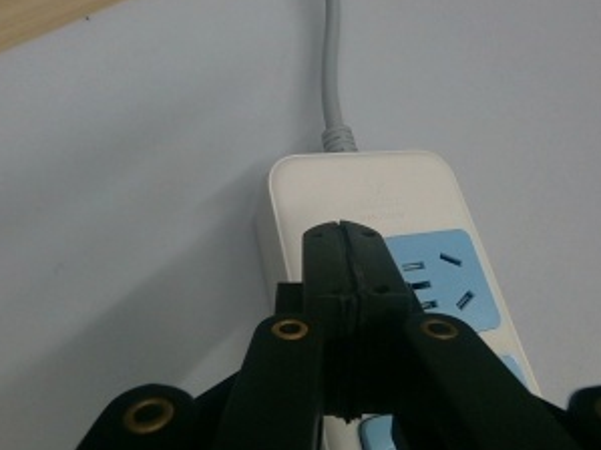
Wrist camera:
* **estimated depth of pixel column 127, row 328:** 13.5 centimeters
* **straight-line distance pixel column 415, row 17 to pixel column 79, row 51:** 17.0 centimeters
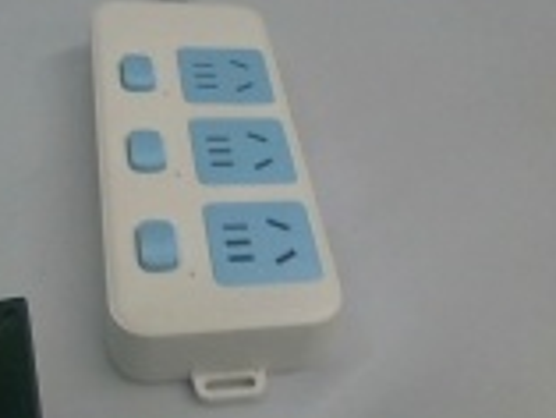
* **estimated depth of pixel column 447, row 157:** 33.6 centimeters
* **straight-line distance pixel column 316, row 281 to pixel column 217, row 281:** 3.1 centimeters
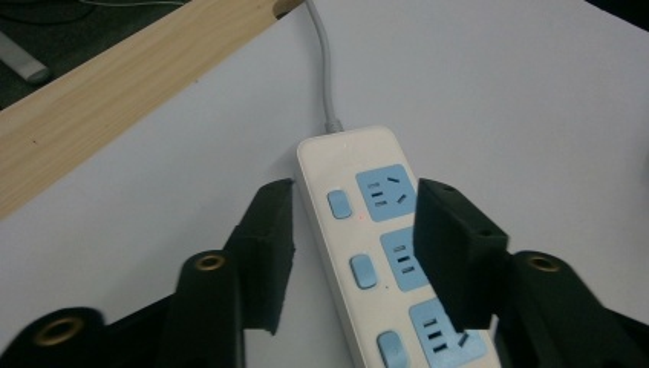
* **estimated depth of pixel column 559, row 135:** 29.0 centimeters
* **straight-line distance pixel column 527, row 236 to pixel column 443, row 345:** 12.0 centimeters
